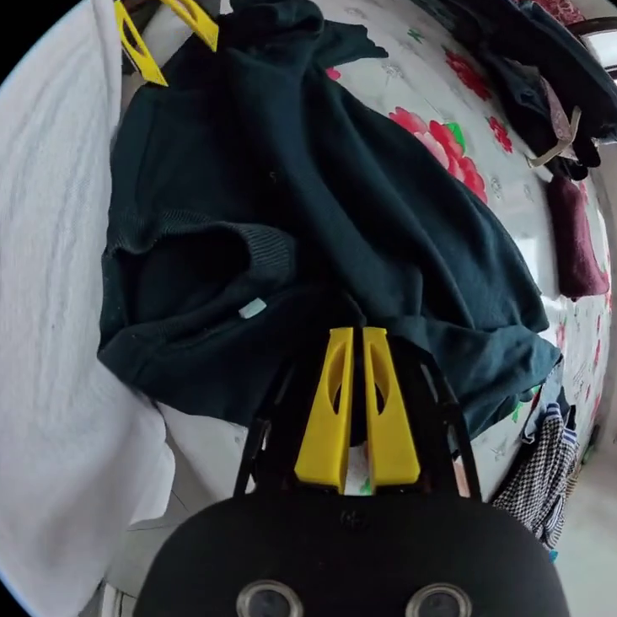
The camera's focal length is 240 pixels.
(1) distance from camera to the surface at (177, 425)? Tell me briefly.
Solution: The surface at (177, 425) sits about 17.4 cm away.
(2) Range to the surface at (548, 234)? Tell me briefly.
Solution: That's 33.8 cm.
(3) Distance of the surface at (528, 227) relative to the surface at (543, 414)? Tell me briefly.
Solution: About 43.7 cm.
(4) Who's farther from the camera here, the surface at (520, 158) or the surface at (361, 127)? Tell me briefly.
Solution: The surface at (520, 158) is further.
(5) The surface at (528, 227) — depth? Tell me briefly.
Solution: I'd say 30.9 cm.
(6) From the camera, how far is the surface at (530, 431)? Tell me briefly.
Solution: That's 32.5 cm.
